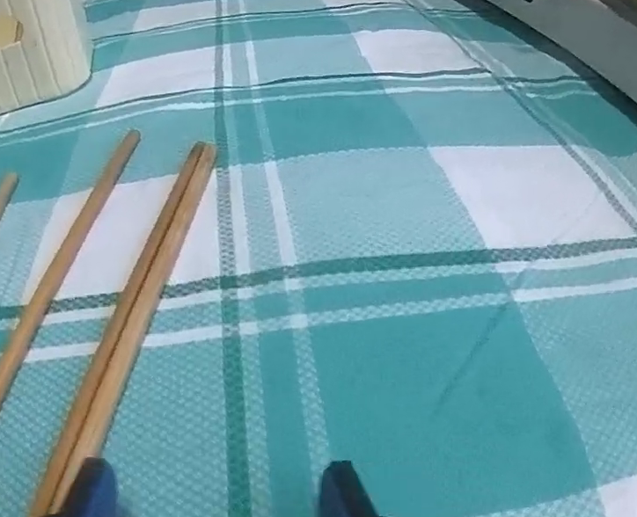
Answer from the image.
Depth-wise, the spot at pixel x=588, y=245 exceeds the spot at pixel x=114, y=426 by 61 mm.
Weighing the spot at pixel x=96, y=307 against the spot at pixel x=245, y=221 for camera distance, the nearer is the spot at pixel x=96, y=307.
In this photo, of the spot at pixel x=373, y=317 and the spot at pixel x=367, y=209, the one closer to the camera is the spot at pixel x=373, y=317.
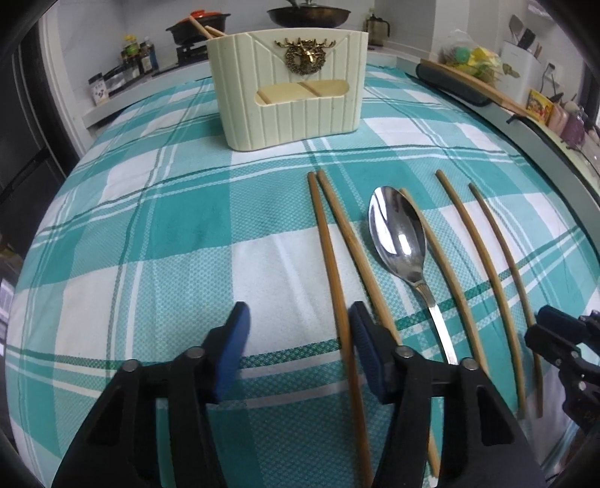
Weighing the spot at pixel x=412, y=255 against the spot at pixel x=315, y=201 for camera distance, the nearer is the spot at pixel x=412, y=255.
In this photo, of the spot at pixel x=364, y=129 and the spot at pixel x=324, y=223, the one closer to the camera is the spot at pixel x=324, y=223.
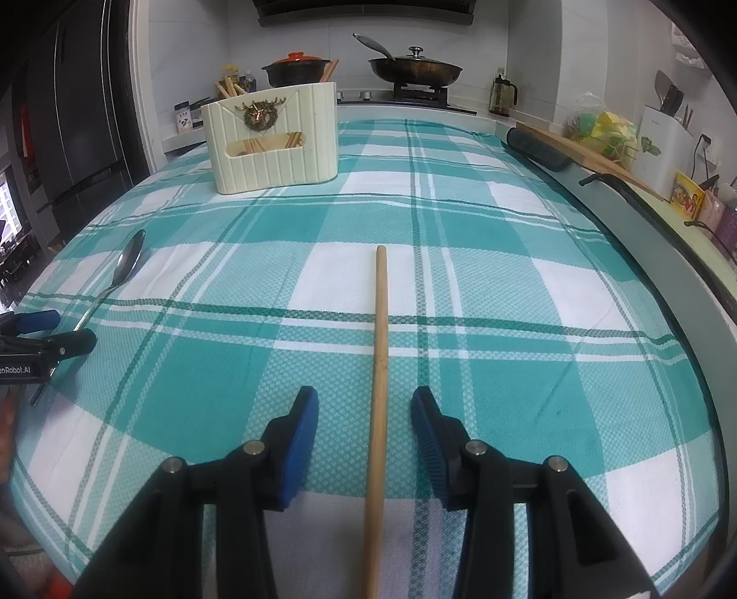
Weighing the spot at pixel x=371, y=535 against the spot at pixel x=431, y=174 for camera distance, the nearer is the spot at pixel x=371, y=535.
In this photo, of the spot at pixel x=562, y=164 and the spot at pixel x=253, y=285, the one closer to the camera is the spot at pixel x=253, y=285.
